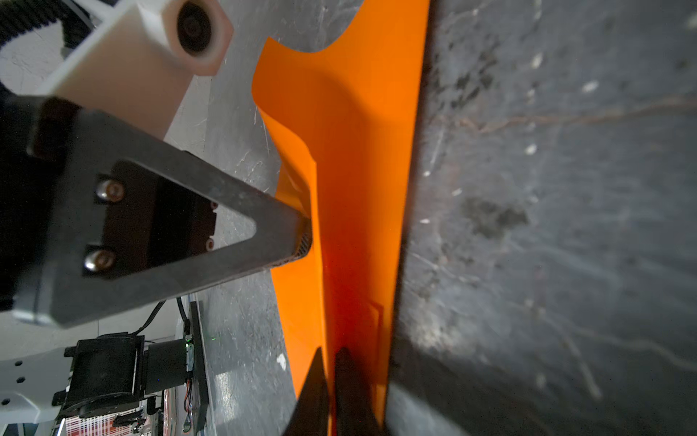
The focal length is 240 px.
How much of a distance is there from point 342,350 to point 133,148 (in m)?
0.097

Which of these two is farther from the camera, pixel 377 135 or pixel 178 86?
pixel 178 86

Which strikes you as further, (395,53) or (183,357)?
(183,357)

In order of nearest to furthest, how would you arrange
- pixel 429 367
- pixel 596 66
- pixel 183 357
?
pixel 596 66, pixel 429 367, pixel 183 357

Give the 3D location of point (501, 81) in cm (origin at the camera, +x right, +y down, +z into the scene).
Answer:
(3.9, -3.0, 5.7)

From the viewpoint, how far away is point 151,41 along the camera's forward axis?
4.20 inches

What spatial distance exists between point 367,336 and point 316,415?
28 millimetres

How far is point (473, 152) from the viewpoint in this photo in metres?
0.061

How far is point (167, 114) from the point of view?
0.422 ft

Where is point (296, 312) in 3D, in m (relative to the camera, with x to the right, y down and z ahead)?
(-0.019, 0.044, 0.123)

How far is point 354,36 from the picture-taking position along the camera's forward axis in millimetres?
95

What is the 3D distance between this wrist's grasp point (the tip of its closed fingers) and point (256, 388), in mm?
117

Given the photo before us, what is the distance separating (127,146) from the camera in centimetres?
8.2

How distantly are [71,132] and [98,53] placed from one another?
3.9 centimetres

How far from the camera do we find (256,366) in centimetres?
17.8

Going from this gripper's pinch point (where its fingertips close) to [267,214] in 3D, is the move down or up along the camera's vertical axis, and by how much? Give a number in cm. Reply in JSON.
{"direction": "up", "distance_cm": 5.2}

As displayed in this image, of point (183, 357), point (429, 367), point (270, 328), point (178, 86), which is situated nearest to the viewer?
point (429, 367)

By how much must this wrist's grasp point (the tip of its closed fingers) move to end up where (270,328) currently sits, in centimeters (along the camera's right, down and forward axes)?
(-4.1, 1.7, 6.8)

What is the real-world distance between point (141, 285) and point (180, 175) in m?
0.036

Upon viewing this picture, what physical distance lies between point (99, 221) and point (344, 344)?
0.300 ft

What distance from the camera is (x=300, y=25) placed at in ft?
0.488

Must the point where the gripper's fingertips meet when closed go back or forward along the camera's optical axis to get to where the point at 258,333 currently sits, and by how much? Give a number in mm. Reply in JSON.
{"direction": "forward", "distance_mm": 84}

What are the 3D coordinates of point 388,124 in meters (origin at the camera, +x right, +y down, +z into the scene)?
(0.018, -0.029, 0.081)

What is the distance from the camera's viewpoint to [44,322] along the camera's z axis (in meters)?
0.071

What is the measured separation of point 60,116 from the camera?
7.6 centimetres

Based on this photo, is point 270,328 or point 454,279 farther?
point 270,328

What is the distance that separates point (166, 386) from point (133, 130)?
0.398 m
